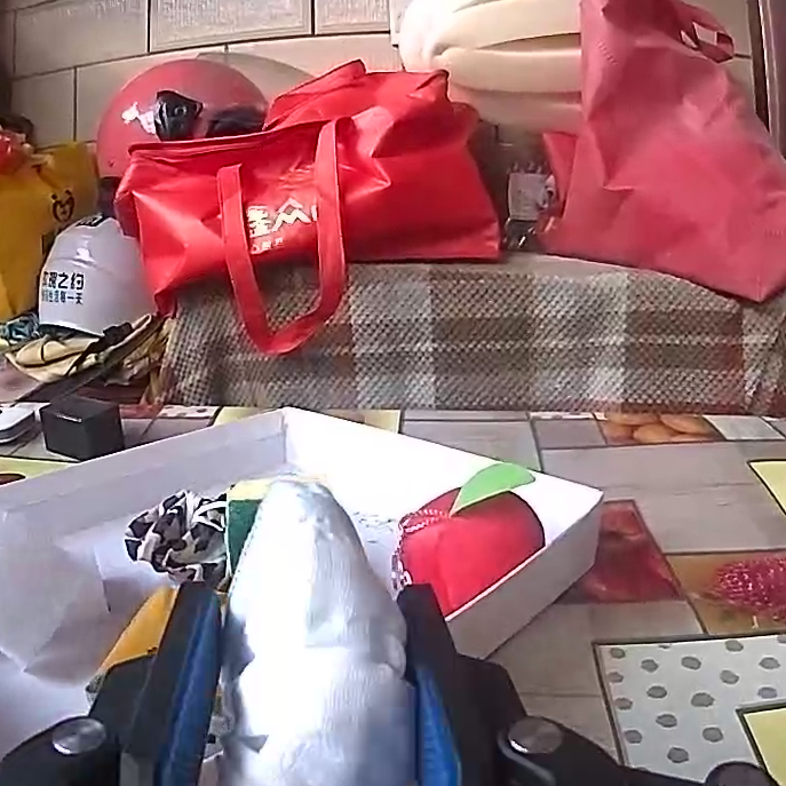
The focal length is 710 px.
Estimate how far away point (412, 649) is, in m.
0.102
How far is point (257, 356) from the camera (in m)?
0.765
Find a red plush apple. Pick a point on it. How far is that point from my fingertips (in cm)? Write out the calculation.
Where the fingertips would meet: at (312, 615), depth: about 12.9 cm
Red plush apple: at (458, 552), depth: about 28.6 cm
Forward = object depth - fingertip depth = 28.6 - 12.9 = 15.7 cm
Right of the fingertips: about 6.2 cm
Down from the fingertips: about 1.8 cm
Straight-line distance = sqrt(forward^2 + right^2 + down^2) = sqrt(15.7^2 + 6.2^2 + 1.8^2) = 17.0 cm
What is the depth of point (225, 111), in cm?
83.4
